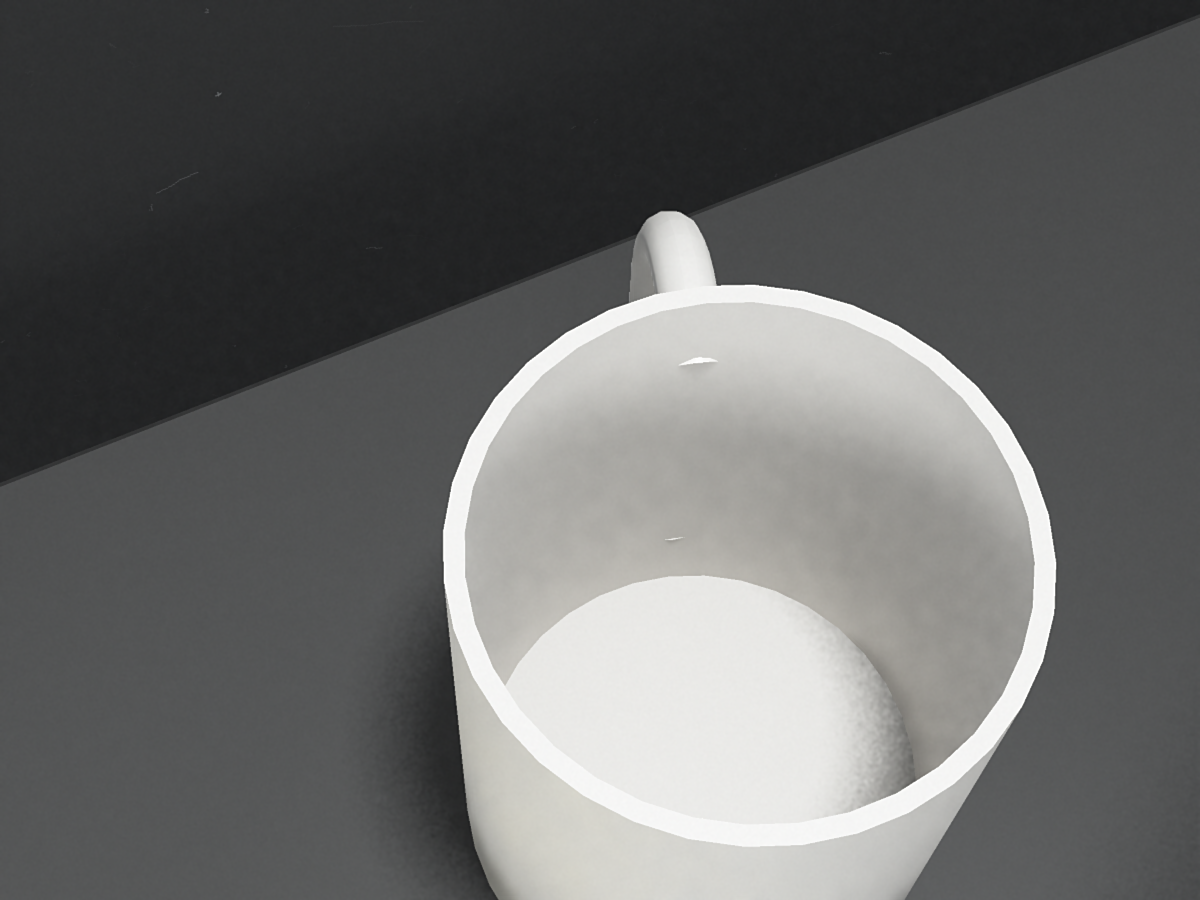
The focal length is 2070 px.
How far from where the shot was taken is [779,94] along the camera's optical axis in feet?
1.847

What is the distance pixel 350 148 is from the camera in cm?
49.6

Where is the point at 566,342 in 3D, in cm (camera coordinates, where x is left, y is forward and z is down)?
(0.5, 30.9, -1.6)

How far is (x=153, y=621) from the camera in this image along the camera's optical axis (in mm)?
402

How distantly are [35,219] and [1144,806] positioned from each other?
10.57 inches

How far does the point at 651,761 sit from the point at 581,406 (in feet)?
0.296

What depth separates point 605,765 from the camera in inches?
15.24

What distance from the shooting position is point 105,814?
0.384 meters

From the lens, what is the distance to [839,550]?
375 millimetres

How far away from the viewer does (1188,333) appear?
17.23 inches

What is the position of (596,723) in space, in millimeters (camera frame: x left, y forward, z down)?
(1, 391, 52)

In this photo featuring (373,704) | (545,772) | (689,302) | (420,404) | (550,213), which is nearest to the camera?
(545,772)

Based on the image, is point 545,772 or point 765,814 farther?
point 765,814

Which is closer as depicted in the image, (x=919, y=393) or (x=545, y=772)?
(x=545, y=772)

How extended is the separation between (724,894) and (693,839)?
2.5cm

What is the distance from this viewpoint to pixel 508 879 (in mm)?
354

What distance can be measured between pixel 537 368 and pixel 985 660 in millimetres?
86
